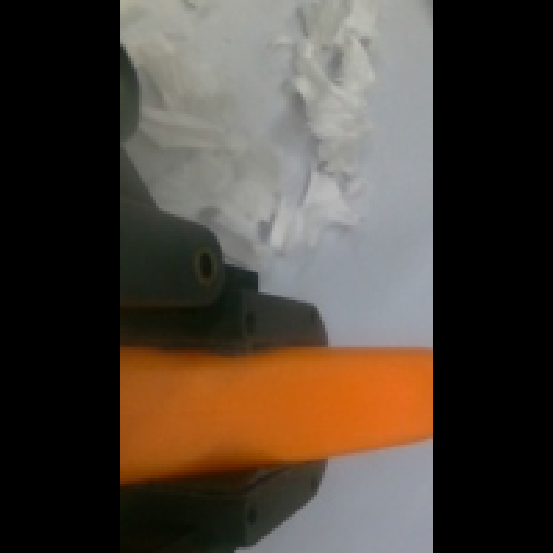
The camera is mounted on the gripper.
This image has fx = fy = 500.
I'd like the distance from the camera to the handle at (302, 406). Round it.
0.08 m
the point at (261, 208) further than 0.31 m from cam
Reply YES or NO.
NO
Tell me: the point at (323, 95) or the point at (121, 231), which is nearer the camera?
the point at (121, 231)
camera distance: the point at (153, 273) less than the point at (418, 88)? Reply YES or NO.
YES
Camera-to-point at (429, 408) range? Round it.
0.08 m
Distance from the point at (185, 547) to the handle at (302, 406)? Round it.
0.03 m
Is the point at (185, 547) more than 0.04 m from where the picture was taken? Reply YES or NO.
YES
